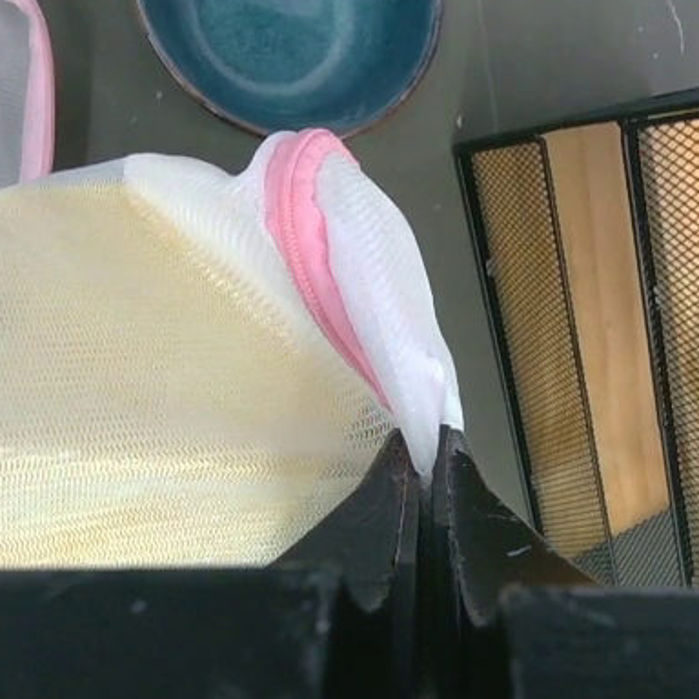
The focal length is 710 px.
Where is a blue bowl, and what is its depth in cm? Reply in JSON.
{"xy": [292, 20], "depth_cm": 36.6}
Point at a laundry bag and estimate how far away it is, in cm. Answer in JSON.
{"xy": [137, 361], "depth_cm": 17.1}
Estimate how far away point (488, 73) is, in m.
0.427
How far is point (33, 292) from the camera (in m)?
0.170
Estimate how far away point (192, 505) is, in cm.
16.4
